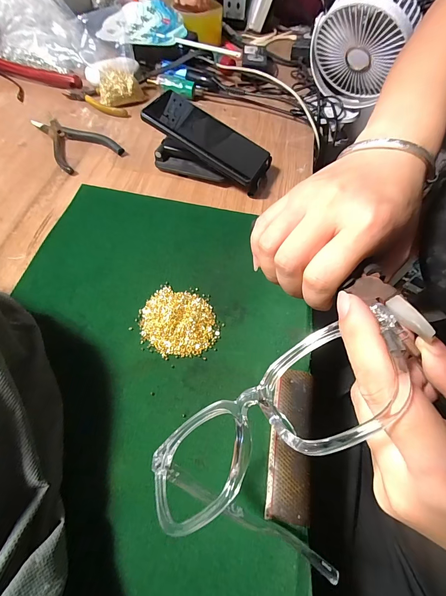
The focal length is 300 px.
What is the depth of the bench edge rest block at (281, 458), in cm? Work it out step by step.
Opposite edges: (291, 370), (286, 524)
Real size across the line of sight ≈ 13.1 cm
Size in the image = √((291 - 286)² + (524 - 370)²) = 154 px
Distance from the camera = focal length × real size / size in the image = 300 × 13.1 / 154 = 25.5 cm
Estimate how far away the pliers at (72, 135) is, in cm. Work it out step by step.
Opposite edges: (31, 123), (125, 152)
Real size across the line of sight ≈ 14.8 cm
Size in the image = √((125 - 31)² + (152 - 123)²) = 98 px
Distance from the camera = focal length × real size / size in the image = 300 × 14.8 / 98 = 45.3 cm
